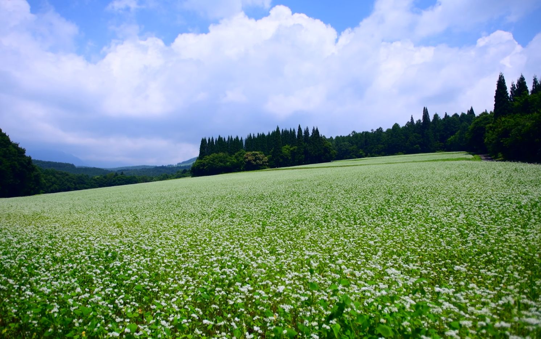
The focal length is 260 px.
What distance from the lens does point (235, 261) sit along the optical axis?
29.7 feet

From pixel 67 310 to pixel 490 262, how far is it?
11.3 m

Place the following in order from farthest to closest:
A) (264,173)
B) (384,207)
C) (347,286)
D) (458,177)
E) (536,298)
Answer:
(264,173), (458,177), (384,207), (347,286), (536,298)

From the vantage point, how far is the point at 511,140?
42.5 metres

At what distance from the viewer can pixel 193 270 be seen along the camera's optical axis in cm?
846

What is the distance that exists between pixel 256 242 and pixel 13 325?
758 centimetres

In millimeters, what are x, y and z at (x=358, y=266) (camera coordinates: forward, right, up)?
(8219, 2800, -3082)

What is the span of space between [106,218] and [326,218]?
16359 mm

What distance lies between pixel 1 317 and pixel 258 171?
2817 inches

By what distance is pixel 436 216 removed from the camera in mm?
13258

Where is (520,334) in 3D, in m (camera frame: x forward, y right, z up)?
(3.62, 3.49, -2.30)

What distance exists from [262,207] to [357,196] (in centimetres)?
789

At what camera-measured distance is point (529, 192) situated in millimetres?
16312

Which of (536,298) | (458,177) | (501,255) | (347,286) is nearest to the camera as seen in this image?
(536,298)

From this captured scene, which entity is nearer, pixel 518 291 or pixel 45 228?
pixel 518 291

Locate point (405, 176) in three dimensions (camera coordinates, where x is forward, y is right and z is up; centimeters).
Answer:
(3061, 1591, -81)

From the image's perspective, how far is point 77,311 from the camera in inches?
195

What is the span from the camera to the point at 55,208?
27625mm

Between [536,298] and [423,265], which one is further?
[423,265]

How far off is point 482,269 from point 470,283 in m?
1.25

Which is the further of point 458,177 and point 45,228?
point 458,177

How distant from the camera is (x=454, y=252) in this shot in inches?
344

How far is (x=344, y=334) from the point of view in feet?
14.8
